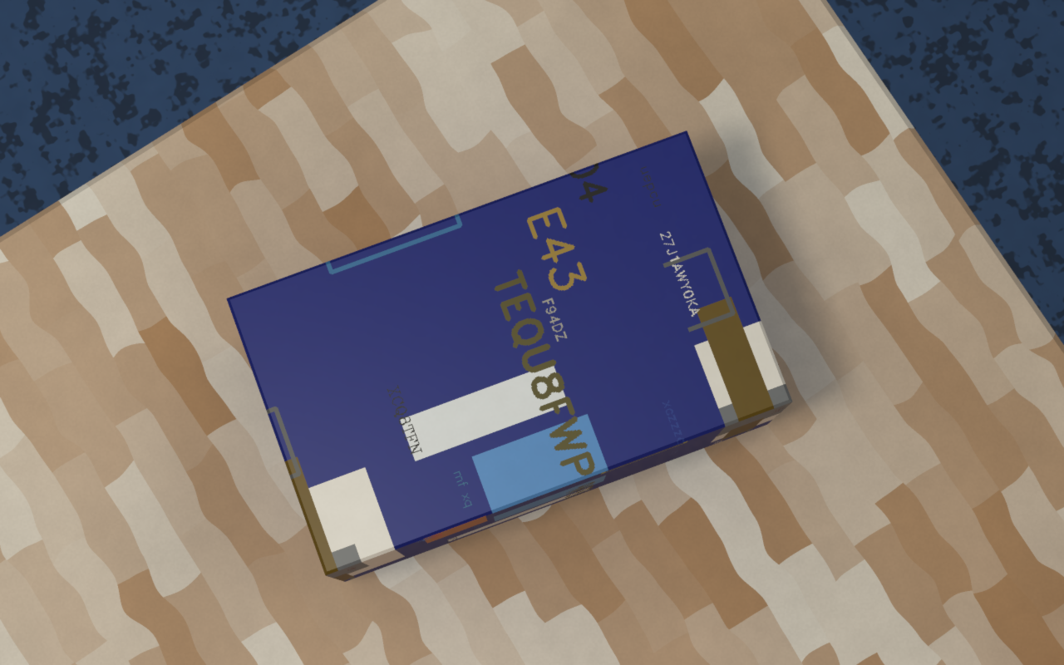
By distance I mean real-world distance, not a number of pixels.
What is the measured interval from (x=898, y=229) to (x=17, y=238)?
25.3cm

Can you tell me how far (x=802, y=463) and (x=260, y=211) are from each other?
0.171 meters

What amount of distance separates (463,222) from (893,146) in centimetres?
14.1

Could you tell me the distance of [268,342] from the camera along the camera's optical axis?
569 millimetres

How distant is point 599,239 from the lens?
57.3cm

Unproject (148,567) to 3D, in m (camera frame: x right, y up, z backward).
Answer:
(-0.108, -0.066, -0.623)

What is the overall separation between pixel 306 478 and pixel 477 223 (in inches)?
3.11

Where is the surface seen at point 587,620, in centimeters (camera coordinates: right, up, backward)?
(1.5, -8.1, -62.1)

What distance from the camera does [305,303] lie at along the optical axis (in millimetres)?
570

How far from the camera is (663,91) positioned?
0.642 meters

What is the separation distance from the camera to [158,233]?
0.636m

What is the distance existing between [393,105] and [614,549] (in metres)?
0.143

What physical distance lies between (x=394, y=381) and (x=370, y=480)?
2.6 cm

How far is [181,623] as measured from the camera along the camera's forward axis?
621mm

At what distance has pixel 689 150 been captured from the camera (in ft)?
1.890

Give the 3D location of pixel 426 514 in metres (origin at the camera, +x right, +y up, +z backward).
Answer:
(-0.027, -0.046, -0.563)

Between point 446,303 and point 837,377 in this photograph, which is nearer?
point 446,303

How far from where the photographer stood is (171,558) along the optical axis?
624 millimetres

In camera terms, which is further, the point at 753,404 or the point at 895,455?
the point at 895,455

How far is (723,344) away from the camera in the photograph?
56.9 cm
